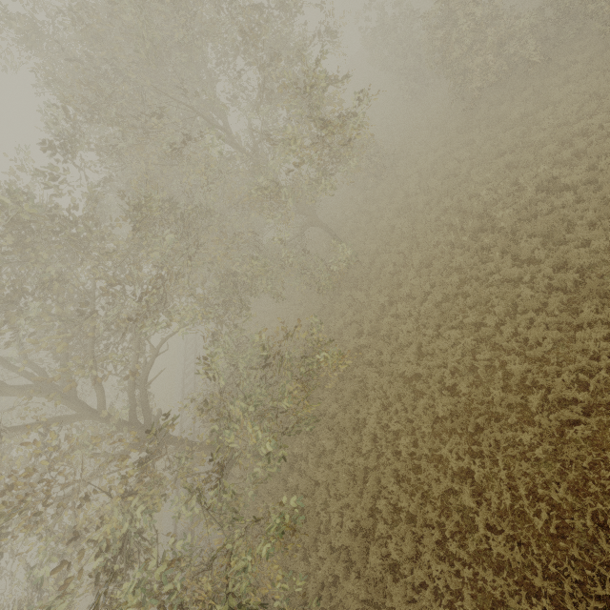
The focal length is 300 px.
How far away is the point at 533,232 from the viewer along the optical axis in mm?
11453

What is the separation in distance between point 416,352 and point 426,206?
831cm

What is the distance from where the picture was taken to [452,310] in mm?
12461

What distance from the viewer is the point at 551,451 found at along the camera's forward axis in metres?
8.43

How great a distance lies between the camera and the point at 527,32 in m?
14.4

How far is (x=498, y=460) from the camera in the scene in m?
8.95

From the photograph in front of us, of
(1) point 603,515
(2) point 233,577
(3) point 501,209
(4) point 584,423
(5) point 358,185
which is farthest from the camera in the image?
(5) point 358,185

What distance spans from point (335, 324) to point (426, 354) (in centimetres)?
546

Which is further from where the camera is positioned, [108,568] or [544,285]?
[544,285]

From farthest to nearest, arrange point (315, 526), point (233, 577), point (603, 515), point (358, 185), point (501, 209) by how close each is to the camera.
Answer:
point (358, 185), point (501, 209), point (315, 526), point (603, 515), point (233, 577)

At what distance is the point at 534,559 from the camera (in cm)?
768

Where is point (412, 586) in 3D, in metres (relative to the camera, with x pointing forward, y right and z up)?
(8.54, 3.00, -7.89)

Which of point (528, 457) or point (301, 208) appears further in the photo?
point (301, 208)

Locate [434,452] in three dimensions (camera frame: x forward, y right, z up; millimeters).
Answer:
(10438, 4420, -5039)

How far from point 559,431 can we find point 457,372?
3.23 metres

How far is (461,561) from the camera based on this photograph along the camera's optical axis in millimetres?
8609

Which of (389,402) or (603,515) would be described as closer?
(603,515)

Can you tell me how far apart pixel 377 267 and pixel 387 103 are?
16772mm

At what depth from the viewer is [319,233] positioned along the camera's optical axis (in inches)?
880

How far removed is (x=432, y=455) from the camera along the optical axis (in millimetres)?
10438

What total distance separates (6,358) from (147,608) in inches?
369

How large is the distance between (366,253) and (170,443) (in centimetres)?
1349

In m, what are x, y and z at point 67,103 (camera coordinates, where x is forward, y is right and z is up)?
(8.23, -6.42, 5.44)
